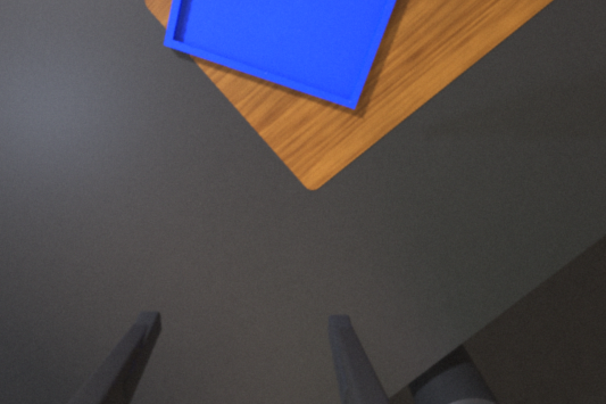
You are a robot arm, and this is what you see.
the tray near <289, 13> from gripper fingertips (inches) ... 10.3
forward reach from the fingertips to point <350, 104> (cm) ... 22.2
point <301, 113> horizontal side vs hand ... right
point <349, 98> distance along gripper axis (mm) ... 228
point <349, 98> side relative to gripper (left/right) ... right
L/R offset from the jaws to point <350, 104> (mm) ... right by 74
